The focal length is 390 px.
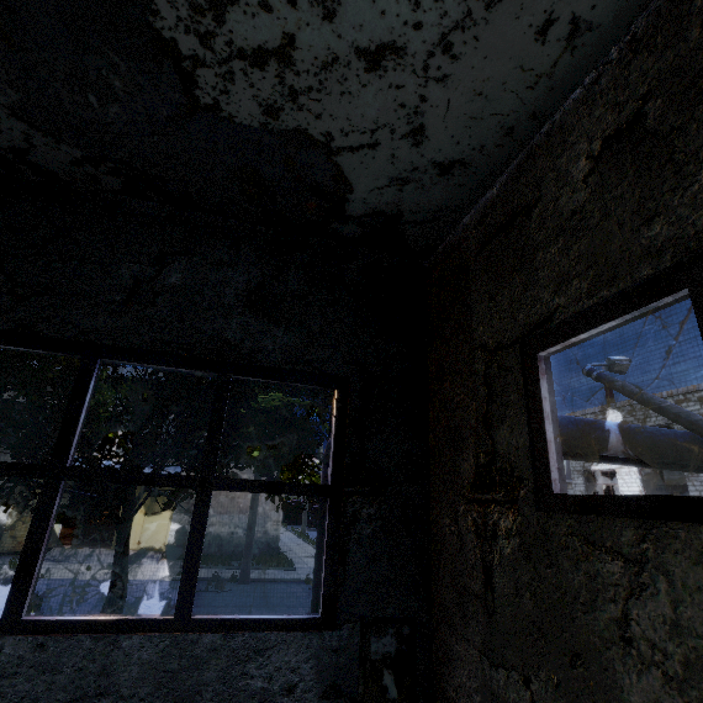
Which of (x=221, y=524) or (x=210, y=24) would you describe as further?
(x=221, y=524)

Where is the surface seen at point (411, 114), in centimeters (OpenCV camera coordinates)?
(51, -205, 339)

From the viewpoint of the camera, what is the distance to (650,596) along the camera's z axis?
6.82 feet

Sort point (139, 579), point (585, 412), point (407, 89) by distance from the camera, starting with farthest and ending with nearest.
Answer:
point (585, 412)
point (139, 579)
point (407, 89)

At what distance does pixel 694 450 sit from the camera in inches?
272

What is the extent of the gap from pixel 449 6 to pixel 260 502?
84.7 ft

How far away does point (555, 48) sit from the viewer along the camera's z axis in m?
2.86

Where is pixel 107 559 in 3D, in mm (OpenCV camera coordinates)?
(-12799, 10885, 20514)

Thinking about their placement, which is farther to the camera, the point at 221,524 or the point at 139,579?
the point at 221,524

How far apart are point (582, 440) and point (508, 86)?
5.33m

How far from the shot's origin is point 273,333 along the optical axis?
451 centimetres

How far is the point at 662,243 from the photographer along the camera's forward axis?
2.28 metres

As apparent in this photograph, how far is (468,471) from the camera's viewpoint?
12.5ft

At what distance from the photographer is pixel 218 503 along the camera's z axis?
2400cm

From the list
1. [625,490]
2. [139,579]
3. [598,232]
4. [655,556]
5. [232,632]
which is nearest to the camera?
[655,556]

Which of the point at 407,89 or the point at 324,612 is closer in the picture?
the point at 407,89

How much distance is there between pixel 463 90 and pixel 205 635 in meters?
5.08

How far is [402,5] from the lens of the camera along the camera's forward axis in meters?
2.65

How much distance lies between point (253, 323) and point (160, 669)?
3.23 m

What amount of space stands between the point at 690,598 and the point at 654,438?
594 centimetres

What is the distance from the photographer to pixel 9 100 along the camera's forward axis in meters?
3.43

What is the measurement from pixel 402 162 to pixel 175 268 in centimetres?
272

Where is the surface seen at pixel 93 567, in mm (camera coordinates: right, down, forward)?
(-12455, 10403, 18813)
